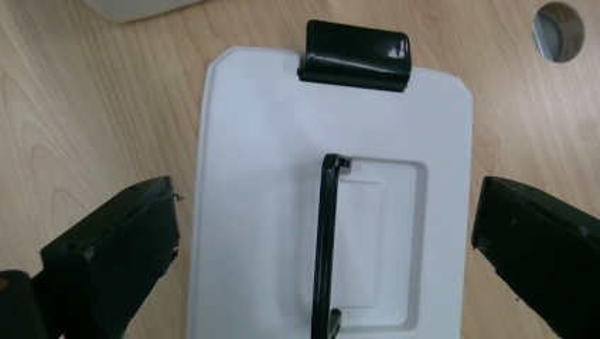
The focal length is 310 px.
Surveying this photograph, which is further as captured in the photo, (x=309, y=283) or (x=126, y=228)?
(x=309, y=283)

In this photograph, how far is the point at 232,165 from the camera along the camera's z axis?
180 millimetres

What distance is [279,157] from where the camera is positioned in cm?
18.5

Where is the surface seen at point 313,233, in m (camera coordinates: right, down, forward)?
(0.009, 0.040, 0.189)

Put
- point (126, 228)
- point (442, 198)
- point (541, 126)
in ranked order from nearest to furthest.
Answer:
point (126, 228)
point (442, 198)
point (541, 126)

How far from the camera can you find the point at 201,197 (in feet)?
0.584

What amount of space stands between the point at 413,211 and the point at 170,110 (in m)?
0.173

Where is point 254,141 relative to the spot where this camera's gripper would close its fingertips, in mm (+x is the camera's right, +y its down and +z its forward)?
(-36, -23, 70)

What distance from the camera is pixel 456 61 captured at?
0.769 feet

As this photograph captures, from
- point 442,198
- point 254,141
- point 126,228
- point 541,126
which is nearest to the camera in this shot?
point 126,228

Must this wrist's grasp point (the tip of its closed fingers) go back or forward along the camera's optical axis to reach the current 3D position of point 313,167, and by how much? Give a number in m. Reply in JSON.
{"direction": "forward", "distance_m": 0.076}

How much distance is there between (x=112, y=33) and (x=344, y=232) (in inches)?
7.68

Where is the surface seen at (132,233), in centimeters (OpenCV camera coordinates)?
(-3.7, 1.4, 6.8)

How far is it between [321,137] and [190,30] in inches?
4.48

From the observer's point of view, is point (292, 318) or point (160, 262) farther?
point (292, 318)

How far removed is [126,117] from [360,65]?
0.495 ft

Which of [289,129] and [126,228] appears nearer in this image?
[126,228]

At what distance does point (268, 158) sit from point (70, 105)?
0.426 ft

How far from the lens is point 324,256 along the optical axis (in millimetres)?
150

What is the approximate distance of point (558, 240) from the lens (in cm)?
6.4

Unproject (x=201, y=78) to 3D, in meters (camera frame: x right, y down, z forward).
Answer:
(-0.065, -0.061, 0.204)

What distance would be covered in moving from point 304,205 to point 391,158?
0.207ft

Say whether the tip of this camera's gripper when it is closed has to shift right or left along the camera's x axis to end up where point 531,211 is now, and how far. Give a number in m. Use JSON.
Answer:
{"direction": "right", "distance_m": 0.045}

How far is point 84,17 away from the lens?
0.193 metres

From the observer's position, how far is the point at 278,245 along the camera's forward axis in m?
0.185

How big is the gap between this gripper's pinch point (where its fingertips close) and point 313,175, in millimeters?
77

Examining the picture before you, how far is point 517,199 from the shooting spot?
0.245 feet
